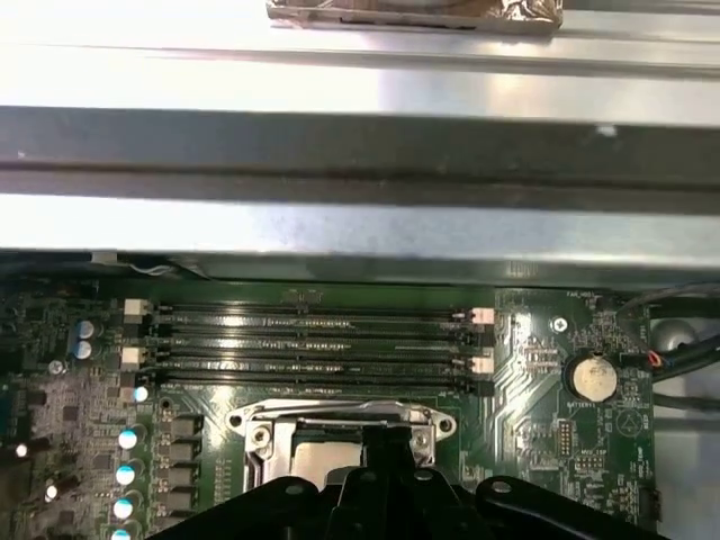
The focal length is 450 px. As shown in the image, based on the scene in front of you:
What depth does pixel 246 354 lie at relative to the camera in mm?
201

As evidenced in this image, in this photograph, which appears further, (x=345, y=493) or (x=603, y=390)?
(x=603, y=390)

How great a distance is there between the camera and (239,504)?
0.099 m

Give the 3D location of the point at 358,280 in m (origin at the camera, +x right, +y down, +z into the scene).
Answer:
(0.000, 0.002, 0.198)

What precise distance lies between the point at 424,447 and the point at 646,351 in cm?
11.0

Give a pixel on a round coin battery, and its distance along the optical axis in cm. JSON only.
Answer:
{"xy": [592, 377], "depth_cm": 19.8}

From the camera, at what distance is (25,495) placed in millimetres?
194

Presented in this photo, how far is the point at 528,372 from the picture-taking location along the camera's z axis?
0.666 feet

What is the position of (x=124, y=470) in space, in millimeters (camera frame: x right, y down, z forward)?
(-99, 83, 188)

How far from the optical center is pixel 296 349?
0.660 feet

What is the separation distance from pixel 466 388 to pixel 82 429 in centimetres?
17.2

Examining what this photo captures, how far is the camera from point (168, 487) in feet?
0.641

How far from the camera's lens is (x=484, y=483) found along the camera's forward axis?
0.110 metres

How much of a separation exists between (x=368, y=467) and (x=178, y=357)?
11.9cm

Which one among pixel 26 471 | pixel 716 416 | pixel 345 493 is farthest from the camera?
pixel 716 416

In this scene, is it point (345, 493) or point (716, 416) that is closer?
point (345, 493)

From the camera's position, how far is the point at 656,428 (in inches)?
8.50

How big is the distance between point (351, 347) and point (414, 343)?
0.028 m
